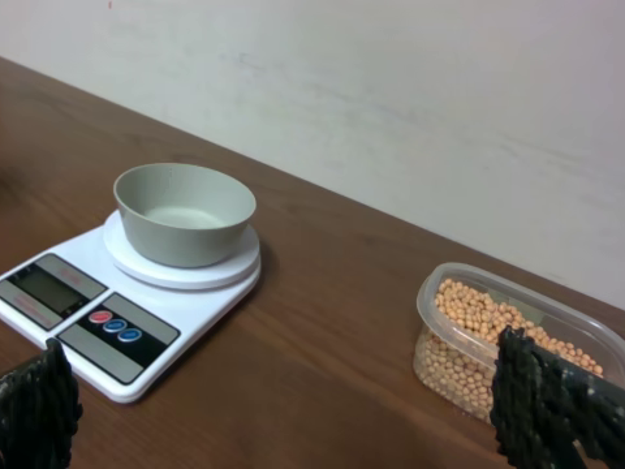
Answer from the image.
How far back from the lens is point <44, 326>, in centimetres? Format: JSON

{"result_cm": 28.2}

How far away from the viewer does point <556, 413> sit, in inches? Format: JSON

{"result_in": 2.9}

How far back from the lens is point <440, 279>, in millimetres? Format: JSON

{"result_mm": 366}

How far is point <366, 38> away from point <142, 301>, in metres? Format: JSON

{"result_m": 0.455}

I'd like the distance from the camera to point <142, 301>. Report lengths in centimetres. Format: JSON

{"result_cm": 31.9}

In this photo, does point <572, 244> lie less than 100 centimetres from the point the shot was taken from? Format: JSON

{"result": true}

